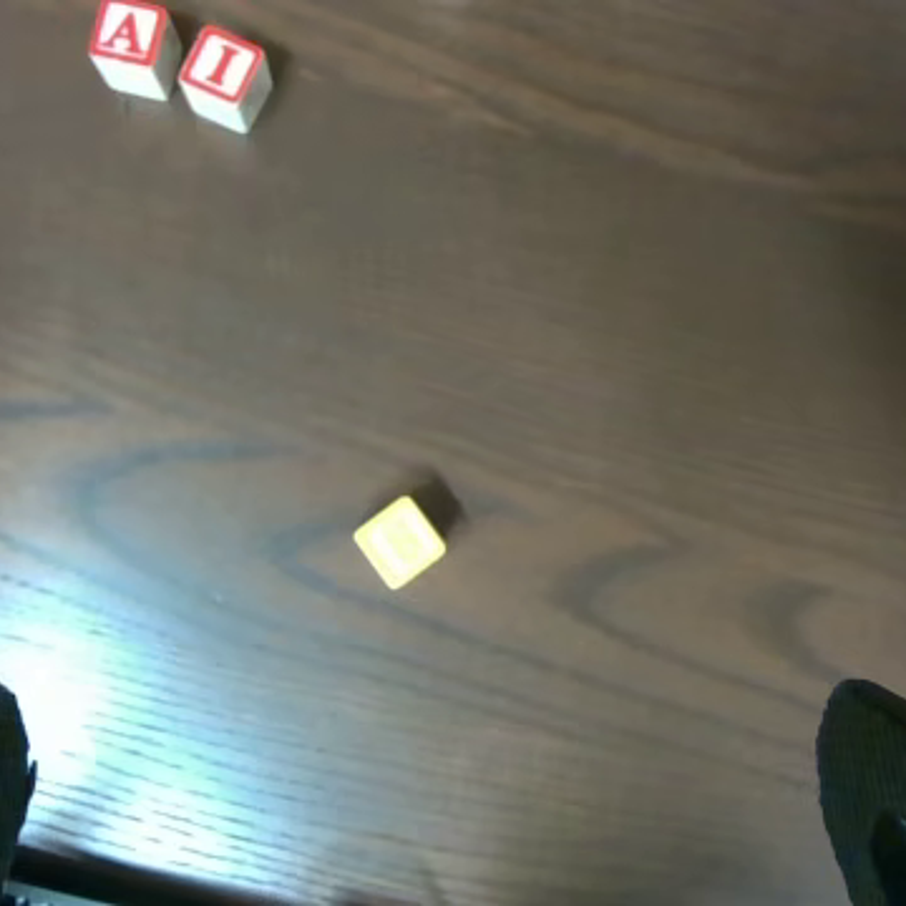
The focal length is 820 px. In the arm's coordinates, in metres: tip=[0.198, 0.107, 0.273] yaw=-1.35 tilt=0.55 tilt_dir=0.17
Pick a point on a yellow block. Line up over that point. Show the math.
Yellow block: pixel (398, 539)
Where the gripper would land: (395, 596)
Gap right in the picture ≈ 0.002 m
Gap up in the picture ≈ 0.025 m
Picture right, in the arm's axes = (cos(yaw), sin(yaw)) = (cos(-1.35), sin(-1.35)) = (0.219, -0.976)
Picture up, in the arm's axes = (-sin(yaw), cos(yaw)) = (0.976, 0.219)
Move = gap right * picture right + gap up * picture up = 0.002 * (0.219, -0.976) + 0.025 * (0.976, 0.219) = (0.025, 0.004) m
New position = tip + move = (0.198, 0.107) + (0.025, 0.004) = (0.223, 0.111) m
Distance to move = sqrt(0.025^2 + 0.004^2) = 0.025 m
Lined up to begin with (within 0.02 m)? 0.025 >= 0.02, so no
